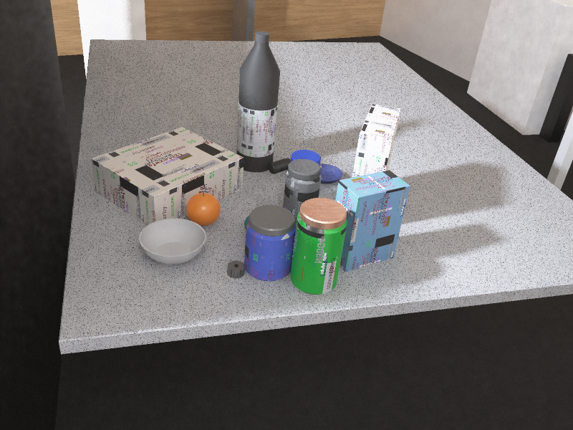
<question>What distance separates the box at (371,217) from the bowl at (172,240)? [cm] Use a full sentence.</question>
<answer>Between the box at (371,217) and the bowl at (172,240), the distance is 37 cm.</answer>
<question>depth from camera for the box at (371,217)
[cm] Use a full sentence.</question>
<answer>In camera coordinates, the box at (371,217) has a depth of 101 cm.</answer>
<question>Can you tell how far the bowl at (172,240) is from the camera? [cm] Use a full sentence.</question>
<answer>Along the camera's viewing axis, the bowl at (172,240) is 108 cm out.</answer>
<question>the depth at the jar at (269,242)? [cm] Use a full sentence.</question>
<answer>Looking through the camera, the jar at (269,242) is about 96 cm away.</answer>
